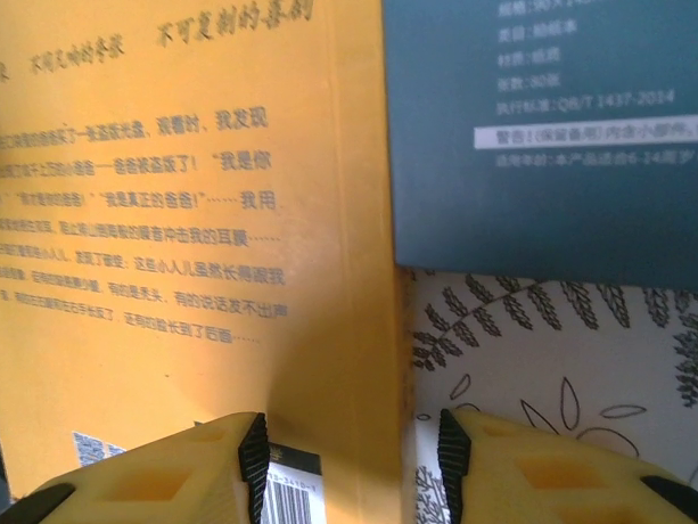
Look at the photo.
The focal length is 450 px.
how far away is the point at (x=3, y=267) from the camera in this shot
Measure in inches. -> about 4.9 inches
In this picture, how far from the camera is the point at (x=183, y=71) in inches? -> about 3.2 inches
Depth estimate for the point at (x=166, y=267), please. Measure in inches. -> about 3.8 inches
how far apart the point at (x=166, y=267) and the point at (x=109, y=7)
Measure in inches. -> about 2.0 inches
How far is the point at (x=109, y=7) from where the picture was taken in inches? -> about 3.4 inches
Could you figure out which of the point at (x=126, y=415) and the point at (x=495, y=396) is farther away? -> the point at (x=126, y=415)
